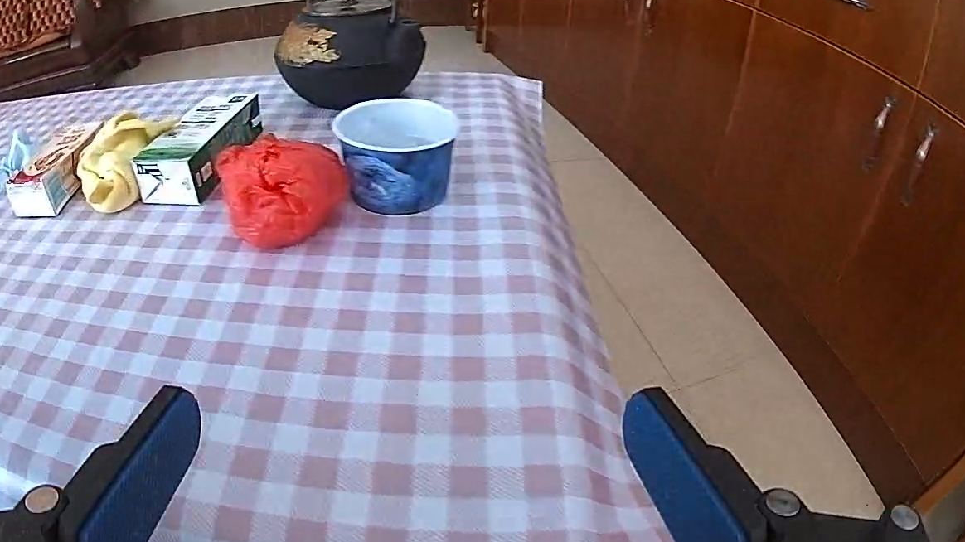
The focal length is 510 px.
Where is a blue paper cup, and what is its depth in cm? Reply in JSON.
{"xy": [415, 175], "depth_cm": 30.7}
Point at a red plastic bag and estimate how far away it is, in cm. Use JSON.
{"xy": [282, 190], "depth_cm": 28.7}
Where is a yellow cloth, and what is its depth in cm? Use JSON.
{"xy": [107, 178], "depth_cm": 32.4}
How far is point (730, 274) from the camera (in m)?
0.915
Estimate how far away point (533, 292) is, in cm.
26.3
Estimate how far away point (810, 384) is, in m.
0.691
